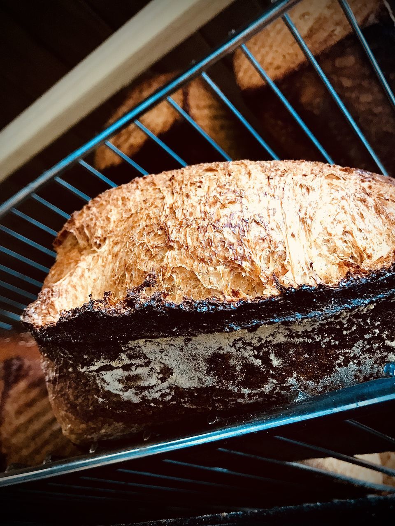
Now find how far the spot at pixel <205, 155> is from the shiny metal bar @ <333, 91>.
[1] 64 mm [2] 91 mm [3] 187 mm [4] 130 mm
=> [4] 130 mm
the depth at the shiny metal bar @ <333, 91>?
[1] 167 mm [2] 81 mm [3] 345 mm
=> [3] 345 mm
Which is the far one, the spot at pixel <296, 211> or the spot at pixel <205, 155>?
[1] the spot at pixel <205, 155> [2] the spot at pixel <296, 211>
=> [1] the spot at pixel <205, 155>
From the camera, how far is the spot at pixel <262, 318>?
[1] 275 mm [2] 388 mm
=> [1] 275 mm
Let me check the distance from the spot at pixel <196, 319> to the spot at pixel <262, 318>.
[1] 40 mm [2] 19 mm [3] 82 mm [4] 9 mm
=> [1] 40 mm
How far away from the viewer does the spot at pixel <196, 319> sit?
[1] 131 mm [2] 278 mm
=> [2] 278 mm
